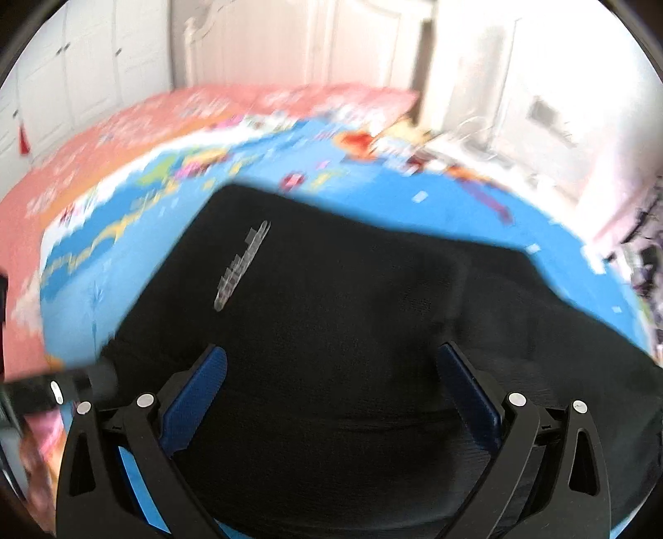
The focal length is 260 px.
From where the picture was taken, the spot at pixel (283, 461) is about 9.2 cm away.
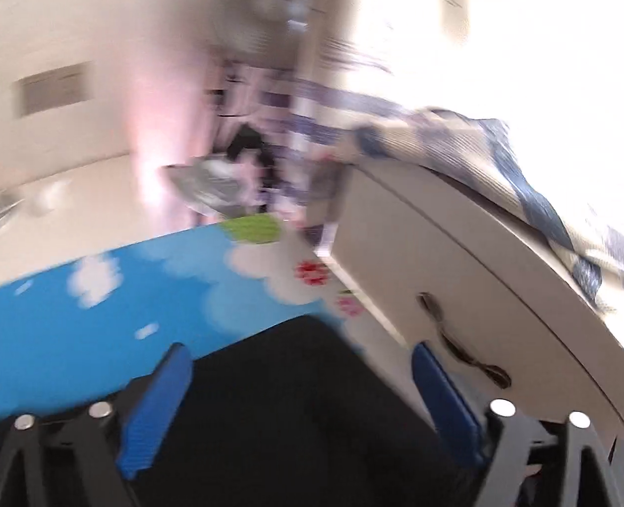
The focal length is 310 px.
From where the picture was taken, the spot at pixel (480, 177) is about 20.3 cm away.
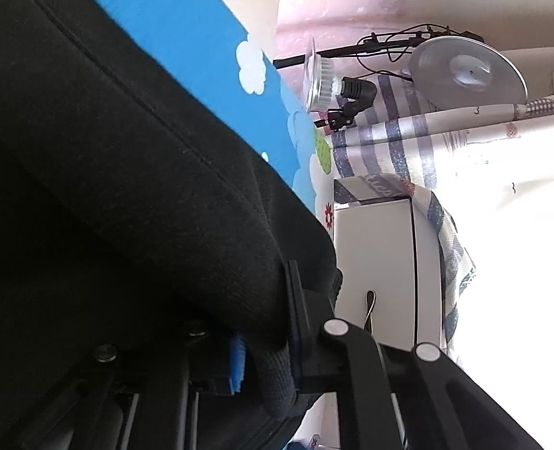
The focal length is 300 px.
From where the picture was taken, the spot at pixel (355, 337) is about 7.6 cm away.
